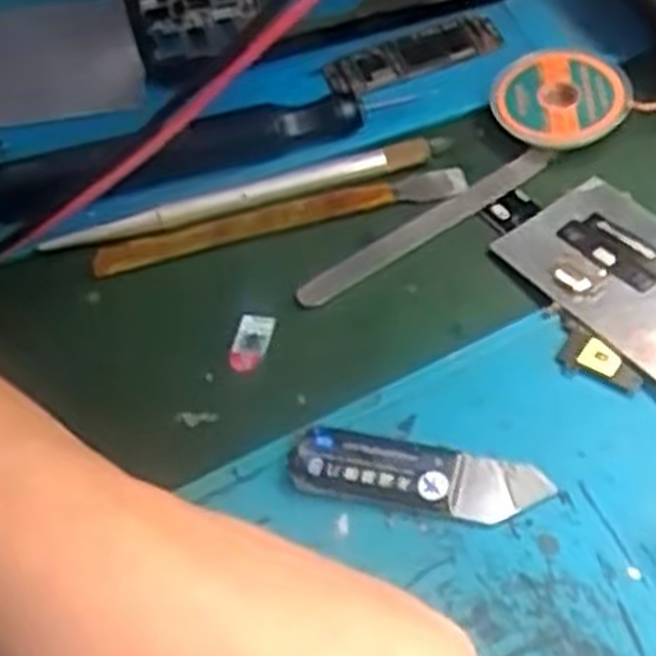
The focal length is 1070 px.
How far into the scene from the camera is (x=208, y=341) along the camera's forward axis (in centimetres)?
32.1

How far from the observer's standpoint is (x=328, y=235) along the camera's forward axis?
340 millimetres

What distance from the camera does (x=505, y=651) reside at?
253mm

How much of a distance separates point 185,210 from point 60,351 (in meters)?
0.061

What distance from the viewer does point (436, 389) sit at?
0.298m

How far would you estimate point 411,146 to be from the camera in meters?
0.351

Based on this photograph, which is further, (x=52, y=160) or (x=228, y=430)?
(x=52, y=160)

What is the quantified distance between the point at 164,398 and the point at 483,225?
0.366 ft

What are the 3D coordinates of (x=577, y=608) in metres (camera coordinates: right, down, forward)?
(0.061, 0.069, 0.257)

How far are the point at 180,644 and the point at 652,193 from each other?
21.9 cm

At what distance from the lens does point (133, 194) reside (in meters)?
0.361

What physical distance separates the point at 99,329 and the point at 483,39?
16.8cm

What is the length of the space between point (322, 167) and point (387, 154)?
0.072ft

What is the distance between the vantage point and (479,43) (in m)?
0.375

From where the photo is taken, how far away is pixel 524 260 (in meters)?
0.317

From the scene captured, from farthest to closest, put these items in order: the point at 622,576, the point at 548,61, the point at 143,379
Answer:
the point at 548,61 > the point at 143,379 > the point at 622,576

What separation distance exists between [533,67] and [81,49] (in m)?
0.173

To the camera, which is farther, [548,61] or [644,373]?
[548,61]

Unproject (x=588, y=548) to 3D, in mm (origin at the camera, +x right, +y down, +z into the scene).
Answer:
(66, 56, 266)

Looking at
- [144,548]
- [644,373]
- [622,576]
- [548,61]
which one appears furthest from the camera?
[548,61]

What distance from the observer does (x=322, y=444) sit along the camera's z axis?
0.288 metres

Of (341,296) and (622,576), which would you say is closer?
(622,576)

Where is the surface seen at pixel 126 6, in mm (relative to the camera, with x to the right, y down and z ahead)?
(-76, -122, 413)
